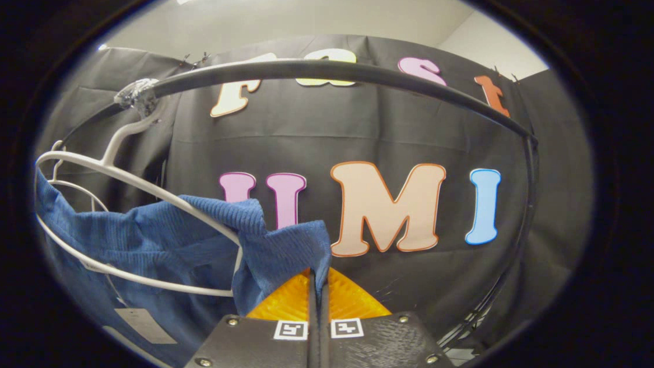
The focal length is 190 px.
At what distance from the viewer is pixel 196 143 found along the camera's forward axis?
575 millimetres

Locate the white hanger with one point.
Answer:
[134, 182]

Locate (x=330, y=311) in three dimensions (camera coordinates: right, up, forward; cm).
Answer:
(0.3, -7.8, 7.9)

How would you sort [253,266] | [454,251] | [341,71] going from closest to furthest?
[341,71], [253,266], [454,251]

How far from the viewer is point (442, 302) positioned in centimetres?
45.3

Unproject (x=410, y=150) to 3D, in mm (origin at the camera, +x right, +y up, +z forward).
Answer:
(251, 117, 516)

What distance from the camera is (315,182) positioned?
526mm

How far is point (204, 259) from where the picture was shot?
0.143 m

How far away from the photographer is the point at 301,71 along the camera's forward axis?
0.098m

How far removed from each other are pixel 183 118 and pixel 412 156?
3.024 ft

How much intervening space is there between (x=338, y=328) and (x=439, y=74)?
2.859 feet

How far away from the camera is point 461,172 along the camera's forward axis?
0.492 metres

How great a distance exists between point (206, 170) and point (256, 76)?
1.987 ft

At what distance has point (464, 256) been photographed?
47.1 centimetres

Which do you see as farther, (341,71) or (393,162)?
(393,162)

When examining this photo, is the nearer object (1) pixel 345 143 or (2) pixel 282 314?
(2) pixel 282 314

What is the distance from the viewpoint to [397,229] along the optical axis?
1.629 feet

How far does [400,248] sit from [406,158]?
0.991ft
